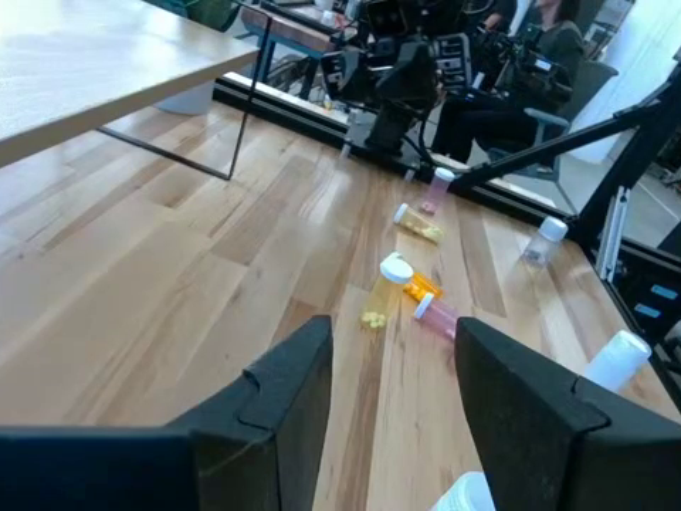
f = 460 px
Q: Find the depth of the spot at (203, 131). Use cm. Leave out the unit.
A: 61.6
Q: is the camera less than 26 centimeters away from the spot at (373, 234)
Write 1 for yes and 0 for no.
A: 0
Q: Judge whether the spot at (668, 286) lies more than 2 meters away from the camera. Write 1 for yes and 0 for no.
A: 0
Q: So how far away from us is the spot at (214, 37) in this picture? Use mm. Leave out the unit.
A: 425
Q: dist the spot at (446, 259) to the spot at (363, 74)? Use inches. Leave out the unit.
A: 9.5
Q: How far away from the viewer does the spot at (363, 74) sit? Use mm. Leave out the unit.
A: 546
